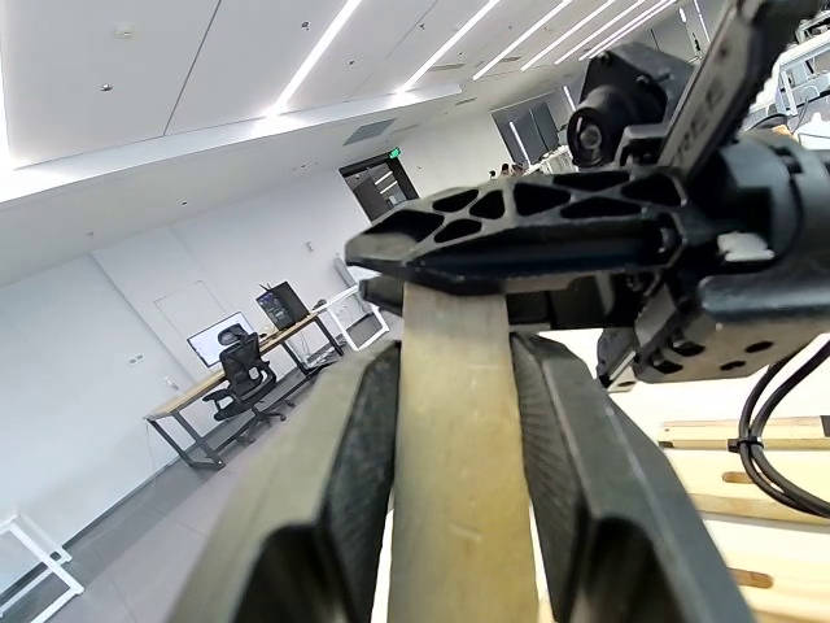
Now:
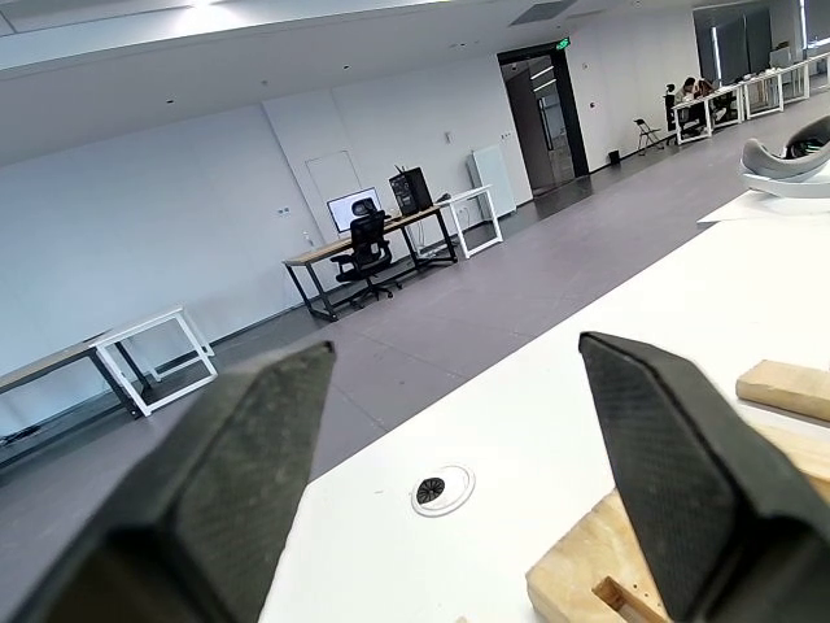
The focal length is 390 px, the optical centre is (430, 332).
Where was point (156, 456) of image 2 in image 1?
on the gripper
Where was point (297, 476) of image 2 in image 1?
on the gripper
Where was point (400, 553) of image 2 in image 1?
out of view
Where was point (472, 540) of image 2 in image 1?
out of view
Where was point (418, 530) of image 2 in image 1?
out of view
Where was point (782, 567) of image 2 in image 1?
on the gripper
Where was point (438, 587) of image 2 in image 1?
out of view
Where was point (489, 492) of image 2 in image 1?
out of view
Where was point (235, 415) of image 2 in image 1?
on the gripper
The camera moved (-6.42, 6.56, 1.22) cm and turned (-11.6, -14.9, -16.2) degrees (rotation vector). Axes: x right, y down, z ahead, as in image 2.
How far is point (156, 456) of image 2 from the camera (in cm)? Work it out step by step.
Match in image 1: it moves with the camera, so can't triangulate
Depth ≈ 5.4 cm
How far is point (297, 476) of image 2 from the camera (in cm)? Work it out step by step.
Match in image 1: it moves with the camera, so can't triangulate
Depth ≈ 7.7 cm
